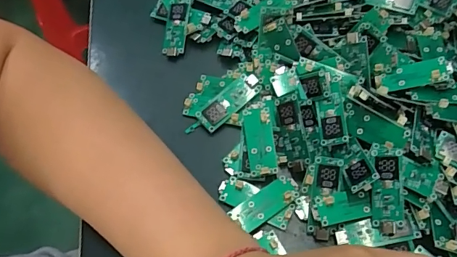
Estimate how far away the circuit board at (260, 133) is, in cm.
27.6
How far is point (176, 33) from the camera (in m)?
0.33
